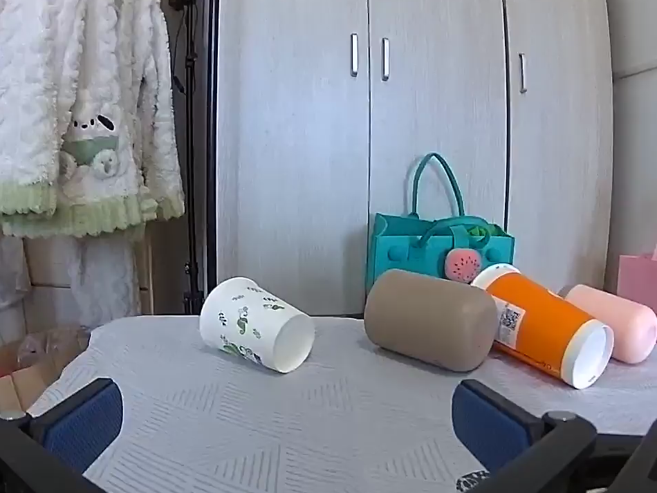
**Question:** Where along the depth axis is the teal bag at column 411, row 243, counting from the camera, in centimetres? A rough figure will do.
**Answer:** 96cm

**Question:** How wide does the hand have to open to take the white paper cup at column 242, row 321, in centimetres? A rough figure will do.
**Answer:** 6cm

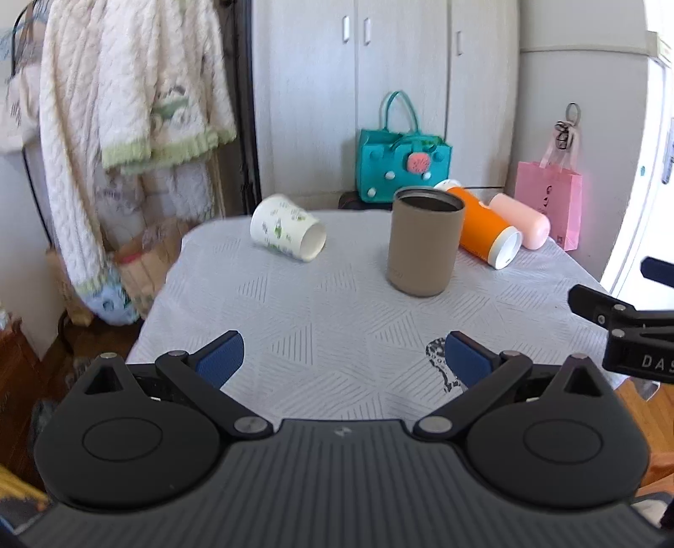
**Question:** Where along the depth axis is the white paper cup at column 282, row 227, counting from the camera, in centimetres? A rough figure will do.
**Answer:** 37cm

